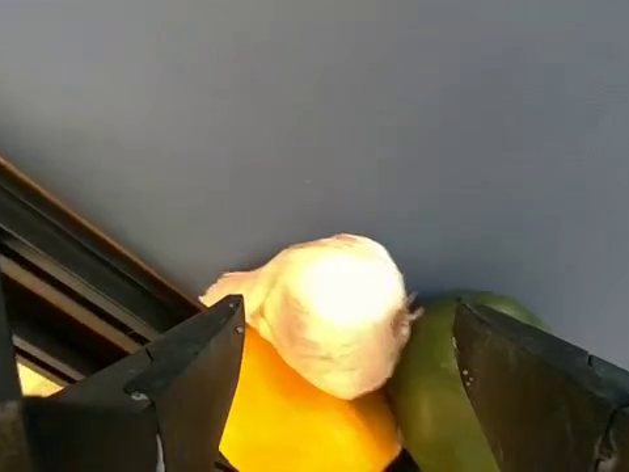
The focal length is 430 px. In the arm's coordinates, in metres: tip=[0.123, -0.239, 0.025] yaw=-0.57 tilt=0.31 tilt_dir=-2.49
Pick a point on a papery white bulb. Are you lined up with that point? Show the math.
Papery white bulb: at (324, 312)
Going straight down, the gripper lands at: (336, 299)
Offset right in the image: about -0.003 m
Offset up in the image: about -0.002 m
Image right, in the arm's axes = (cos(yaw), sin(yaw)) = (cos(-0.57), sin(-0.57)) = (0.842, -0.540)
Image up, in the arm's axes = (-sin(yaw), cos(yaw)) = (0.540, 0.842)
Move = offset right * image right + offset up * image up = -0.003 * (0.842, -0.540) + (-0.002) * (0.540, 0.842) = (-0.004, 0.000) m
Target = tip + move = (0.123, -0.239) + (-0.004, 0.000) = (0.119, -0.239) m
Length of the move = sqrt((-0.004)^2 + 0.000^2) = 0.004 m
Lined up (within 0.02 m)? 0.004 < 0.02, so yes
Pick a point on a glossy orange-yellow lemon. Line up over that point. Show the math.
Glossy orange-yellow lemon: at (299, 413)
Going straight down, the gripper lands at: (336, 299)
Offset right in the image: about -0.008 m
Offset up in the image: about -0.035 m
Image right, in the arm's axes = (cos(yaw), sin(yaw)) = (cos(-0.57), sin(-0.57)) = (0.842, -0.540)
Image up, in the arm's axes = (-sin(yaw), cos(yaw)) = (0.540, 0.842)
Move = offset right * image right + offset up * image up = -0.008 * (0.842, -0.540) + (-0.035) * (0.540, 0.842) = (-0.026, -0.025) m
Target = tip + move = (0.123, -0.239) + (-0.026, -0.025) = (0.097, -0.264) m
Length of the move = sqrt((-0.026)^2 + (-0.025)^2) = 0.036 m
Lined up to begin with (within 0.02 m)? 0.036 >= 0.02, so no
